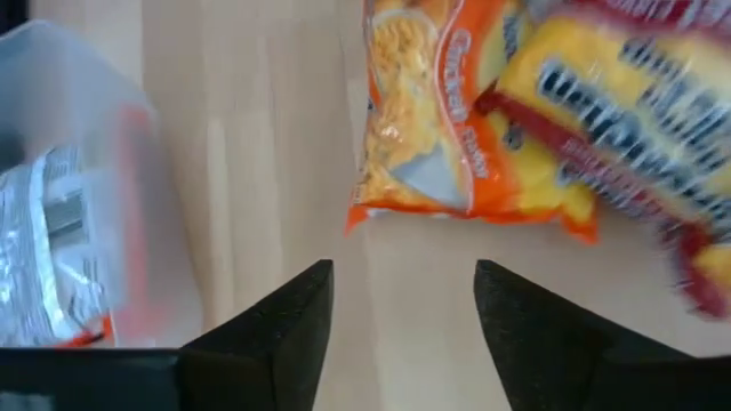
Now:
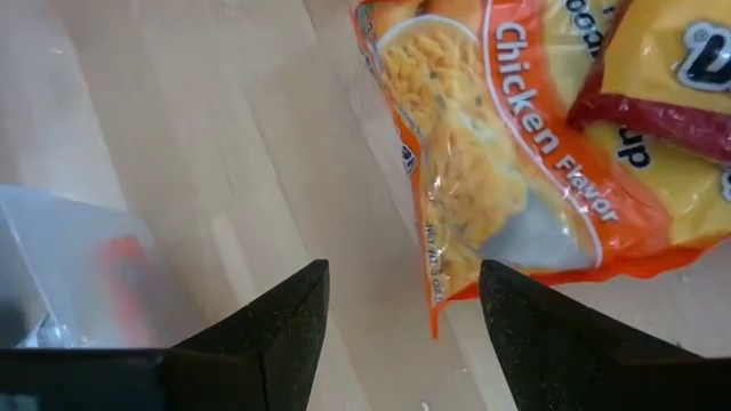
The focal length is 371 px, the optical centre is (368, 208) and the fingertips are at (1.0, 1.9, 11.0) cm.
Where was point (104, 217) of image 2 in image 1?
[126, 87]
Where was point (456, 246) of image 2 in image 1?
[378, 166]
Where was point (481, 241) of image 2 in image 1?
[394, 165]
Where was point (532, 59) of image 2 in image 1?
[468, 59]
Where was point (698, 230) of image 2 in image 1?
[535, 202]
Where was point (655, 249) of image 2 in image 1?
[506, 209]
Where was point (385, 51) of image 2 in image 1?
[376, 25]
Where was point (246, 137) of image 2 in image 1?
[257, 67]
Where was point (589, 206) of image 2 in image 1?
[472, 165]
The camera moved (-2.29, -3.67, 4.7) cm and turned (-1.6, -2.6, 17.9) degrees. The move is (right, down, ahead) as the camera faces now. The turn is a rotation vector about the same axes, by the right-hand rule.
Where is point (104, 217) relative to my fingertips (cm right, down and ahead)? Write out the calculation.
In image 1: (126, 87)
Lens distortion: small
Without the rotation = (126, 87) rotated by (1.6, 2.6, -17.9) degrees = (122, 156)
Disparity in y = 156 - 217 = -61 px
Pixels from centre = 156 - 208 = -52 px
Depth = (focal length * move down - pixels from centre * move ahead) / disparity = (371 * (-3.67) - (-52) * 4.7) / (-61) = (-1361.57 - (-244.4)) / (-61) = -1117.17 / (-61) = 18.3 cm
Right of the camera ≈ -13.2 cm
Down from the camera ≈ 0.4 cm
From the fingertips = (right, down, depth) - fingertips = (-13.2, 0.4, 18.3) - (1.0, 1.9, 11.0) = (-14.2, -1.5, 7.3) cm
Between the fingers? no
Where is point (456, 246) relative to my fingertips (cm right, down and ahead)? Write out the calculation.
In image 1: (378, 166)
Lens distortion: small
Without the rotation = (378, 166) rotated by (1.6, 2.6, -17.9) degrees = (380, 152)
Disparity in y = 152 - 246 = -94 px
Pixels from centre = 152 - 208 = -56 px
Depth = (focal length * move down - pixels from centre * move ahead) / disparity = (371 * (-3.67) - (-56) * 4.7) / (-94) = (-1361.57 - (-263.2)) / (-94) = -1098.37 / (-94) = 11.7 cm
Right of the camera = (x - centre x) * depth / focal length = (456 - 368) * 11.7 / 371 = 2.8 cm
Down from the camera = (y - centre y) * depth / focal length = (246 - 208) * 11.7 / 371 = 1.2 cm
From the fingertips = (right, down, depth) - fingertips = (2.8, 1.2, 11.7) - (1.0, 1.9, 11.0) = (1.8, -0.7, 0.7) cm
Between the fingers? maybe
